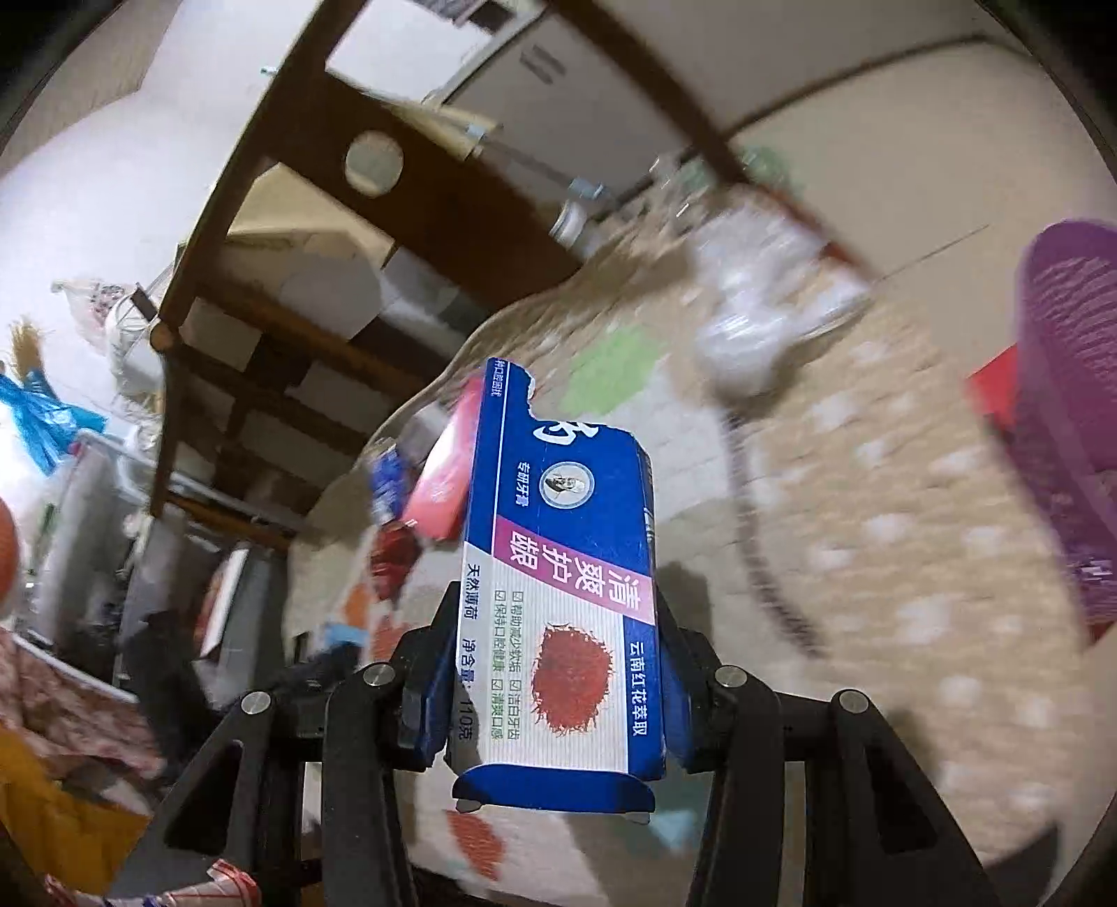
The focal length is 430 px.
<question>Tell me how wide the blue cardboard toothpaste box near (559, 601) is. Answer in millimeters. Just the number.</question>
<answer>48</answer>
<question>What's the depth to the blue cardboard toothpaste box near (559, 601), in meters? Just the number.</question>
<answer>0.099</answer>
